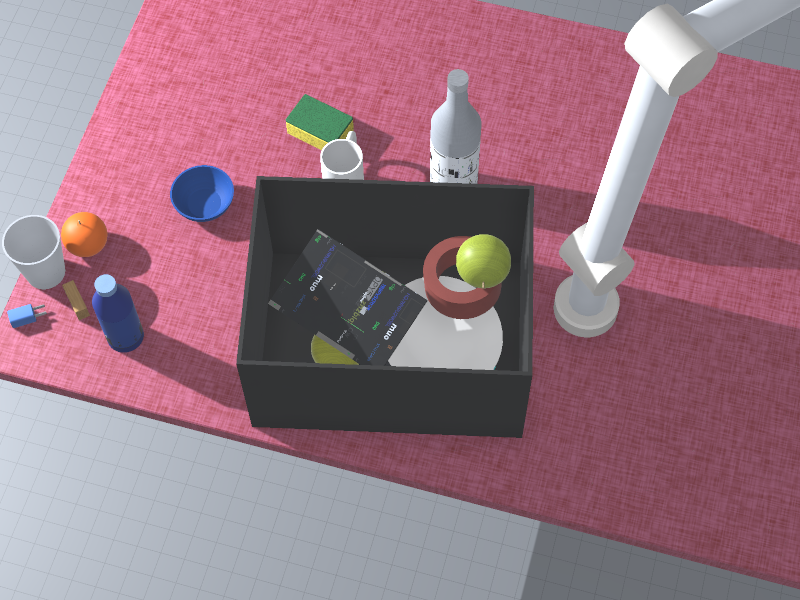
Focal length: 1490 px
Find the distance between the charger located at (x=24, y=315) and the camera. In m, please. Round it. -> 2.3
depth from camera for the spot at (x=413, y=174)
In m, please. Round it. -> 2.4
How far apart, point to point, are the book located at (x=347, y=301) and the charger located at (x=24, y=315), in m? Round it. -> 0.5
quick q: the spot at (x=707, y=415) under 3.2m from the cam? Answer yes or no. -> Yes.
